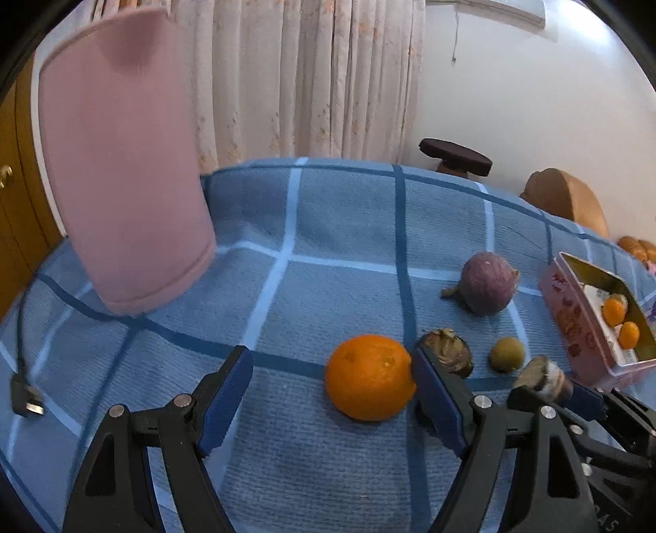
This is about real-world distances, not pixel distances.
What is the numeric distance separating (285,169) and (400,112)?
6.768 ft

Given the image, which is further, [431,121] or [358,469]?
[431,121]

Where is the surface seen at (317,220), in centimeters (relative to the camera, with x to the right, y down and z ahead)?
(-1.2, -5.8, 23.4)

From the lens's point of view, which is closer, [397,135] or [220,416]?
[220,416]

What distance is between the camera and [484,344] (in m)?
0.162

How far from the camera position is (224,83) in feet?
2.081

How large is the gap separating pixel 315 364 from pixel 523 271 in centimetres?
24.6

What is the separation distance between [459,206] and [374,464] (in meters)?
0.243

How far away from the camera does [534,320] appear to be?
0.582ft

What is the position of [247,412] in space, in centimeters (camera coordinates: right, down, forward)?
(-4.5, 7.2, 12.0)

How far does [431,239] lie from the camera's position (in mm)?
226

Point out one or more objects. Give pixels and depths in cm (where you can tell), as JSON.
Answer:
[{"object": "orange", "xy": [370, 377], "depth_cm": 10.7}, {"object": "pink fabric-covered cylinder", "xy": [123, 163]}, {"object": "black USB cable", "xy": [24, 393]}, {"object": "dark stool", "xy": [455, 157], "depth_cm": 156.4}]

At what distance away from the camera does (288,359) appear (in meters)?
0.147

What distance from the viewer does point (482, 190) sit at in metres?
0.238

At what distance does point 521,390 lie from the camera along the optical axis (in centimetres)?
9.7

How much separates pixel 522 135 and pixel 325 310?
2568mm

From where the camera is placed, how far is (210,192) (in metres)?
0.245

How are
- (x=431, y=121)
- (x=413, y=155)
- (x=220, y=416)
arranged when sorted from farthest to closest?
(x=413, y=155) > (x=431, y=121) > (x=220, y=416)
